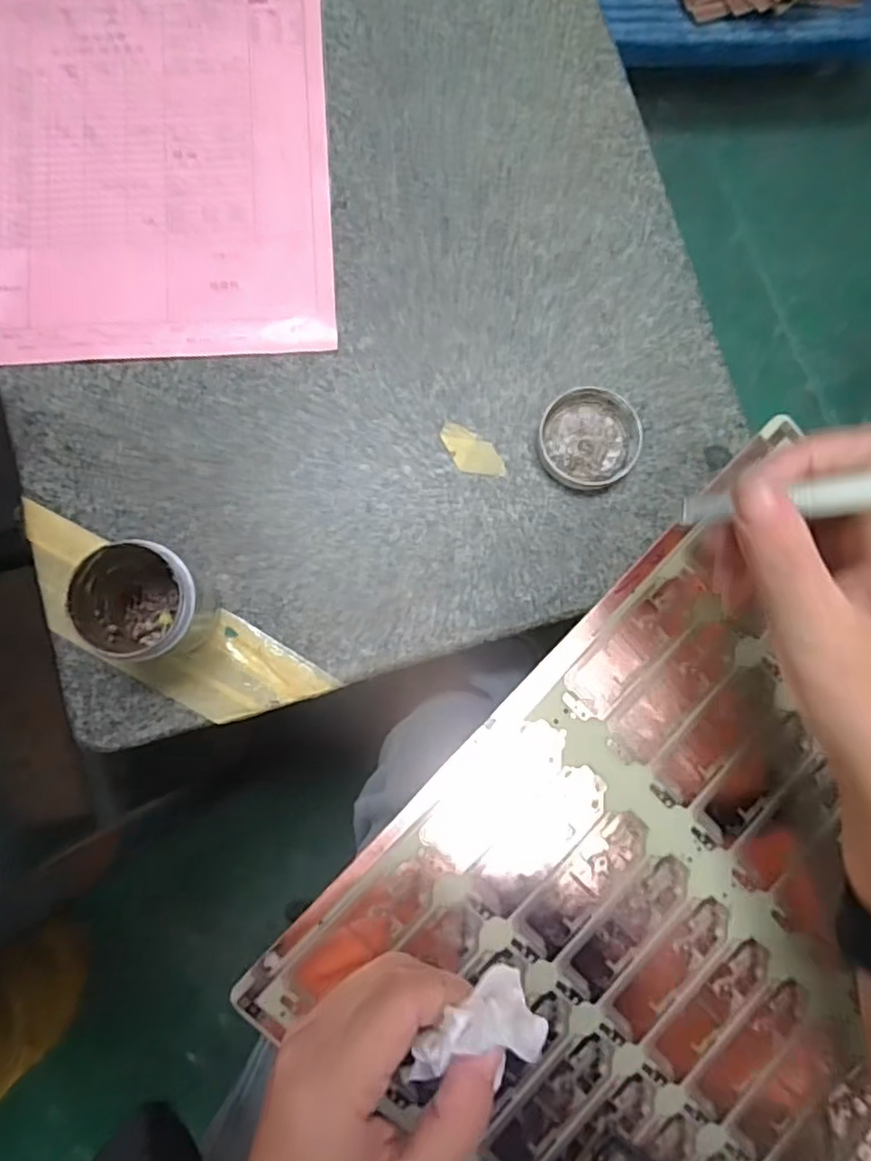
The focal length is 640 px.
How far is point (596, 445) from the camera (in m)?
0.367
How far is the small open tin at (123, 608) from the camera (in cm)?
32.5
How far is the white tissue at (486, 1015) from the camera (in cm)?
22.5
